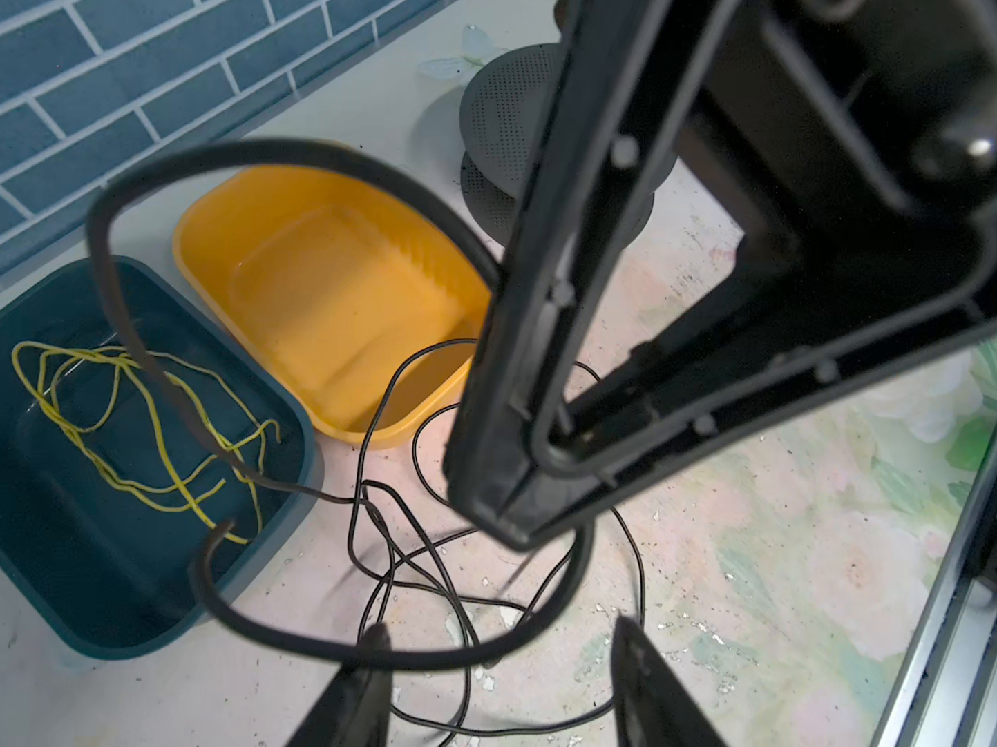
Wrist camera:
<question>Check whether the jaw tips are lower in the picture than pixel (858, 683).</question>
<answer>no</answer>
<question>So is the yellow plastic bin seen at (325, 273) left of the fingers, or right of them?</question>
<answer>left</answer>
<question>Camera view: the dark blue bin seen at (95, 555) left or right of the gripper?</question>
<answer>left</answer>
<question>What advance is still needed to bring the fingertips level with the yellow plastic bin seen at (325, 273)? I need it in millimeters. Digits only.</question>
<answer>348</answer>
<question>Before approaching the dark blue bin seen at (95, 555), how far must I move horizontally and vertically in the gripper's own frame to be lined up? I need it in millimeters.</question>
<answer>270 left, 156 down</answer>
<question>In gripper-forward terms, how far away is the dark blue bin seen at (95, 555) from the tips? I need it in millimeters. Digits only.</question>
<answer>171</answer>
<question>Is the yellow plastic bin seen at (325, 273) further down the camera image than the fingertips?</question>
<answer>no</answer>
